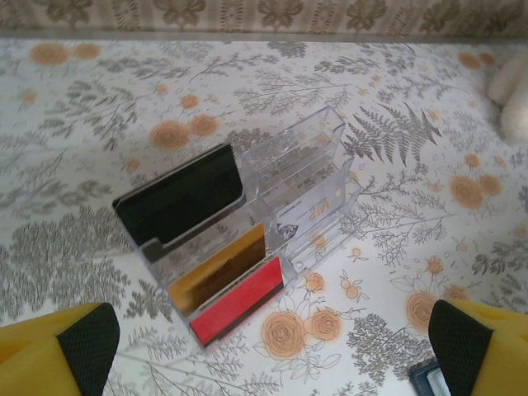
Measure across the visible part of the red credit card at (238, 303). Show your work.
Actual span ≈ 8.6 cm
Edge pixels: (197, 337), (281, 269)
Span in pixels = √((281 - 197)² + (337 - 269)²) = 108 px
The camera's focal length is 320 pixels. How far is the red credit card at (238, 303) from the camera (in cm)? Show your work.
Distance from the camera = focal length · actual span / span in pixels = 320 · 8.6 / 108 = 25.5 cm
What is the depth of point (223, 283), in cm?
26.3
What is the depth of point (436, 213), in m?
0.378
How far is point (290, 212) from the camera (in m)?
0.271
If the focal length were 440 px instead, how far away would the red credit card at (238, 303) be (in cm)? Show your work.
Distance from the camera = focal length · actual span / span in pixels = 440 · 8.6 / 108 = 35.0 cm
